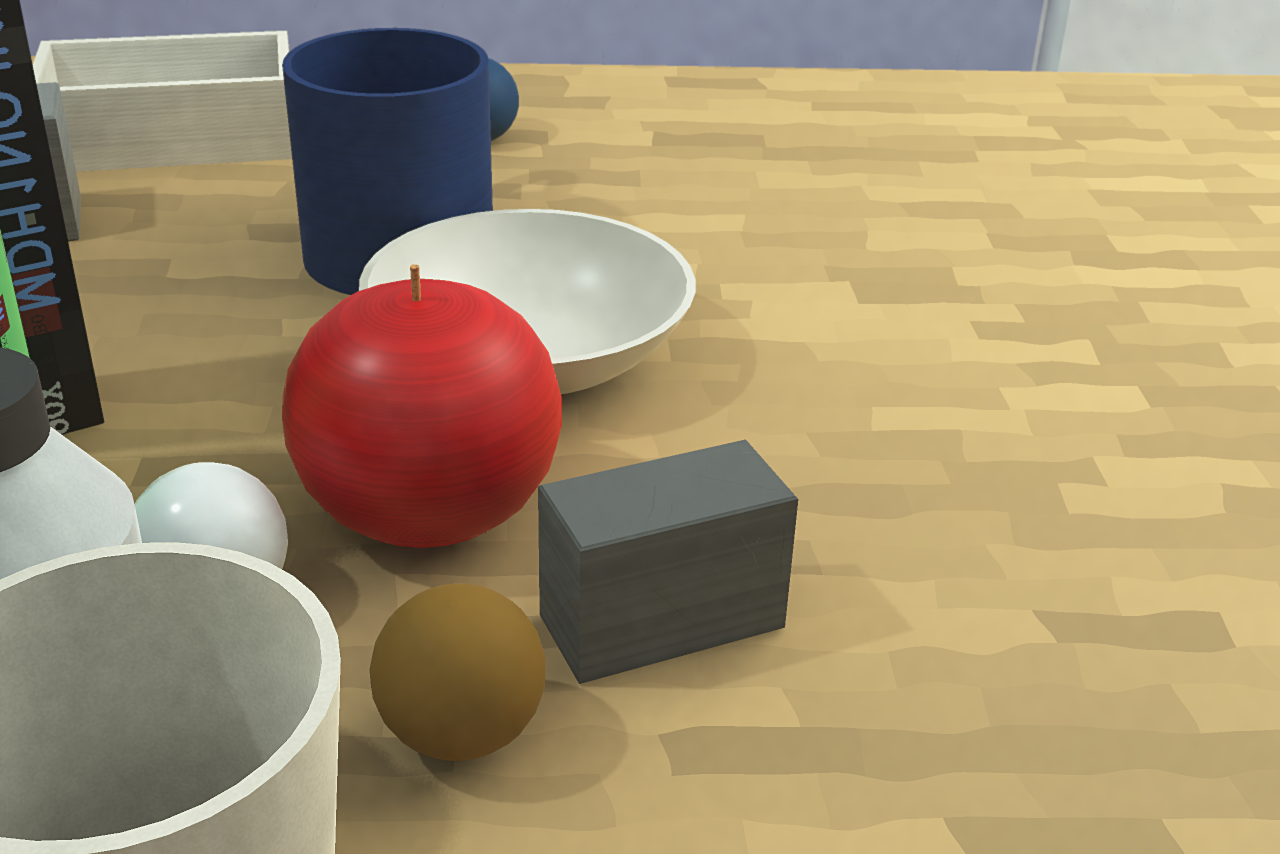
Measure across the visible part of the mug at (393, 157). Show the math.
True size ≈ 7.4 cm
Edges: (293, 168), (490, 147)
Size in the image = sqrt((490 - 293)^2 + (168 - 147)^2) = 198 px
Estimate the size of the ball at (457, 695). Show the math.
True size ≈ 4.1 cm
Edges: (457, 584), (457, 760)
Size in the image = 760 - 584 = 176 px
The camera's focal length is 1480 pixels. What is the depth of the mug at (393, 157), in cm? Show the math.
Distance = focal length * true size / size in the image = 1480 * 7.4 / 198 = 55.3 cm
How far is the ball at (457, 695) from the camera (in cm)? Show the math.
Distance = focal length * true size / size in the image = 1480 * 4.1 / 176 = 34.5 cm
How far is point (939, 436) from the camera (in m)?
0.50
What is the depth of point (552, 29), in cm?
330.0
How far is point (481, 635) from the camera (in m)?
0.35
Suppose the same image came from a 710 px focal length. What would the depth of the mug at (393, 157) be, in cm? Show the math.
Distance = focal length * true size / size in the image = 710 * 7.4 / 198 = 26.5 cm
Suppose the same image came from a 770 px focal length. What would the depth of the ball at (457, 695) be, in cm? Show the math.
Distance = focal length * true size / size in the image = 770 * 4.1 / 176 = 17.9 cm
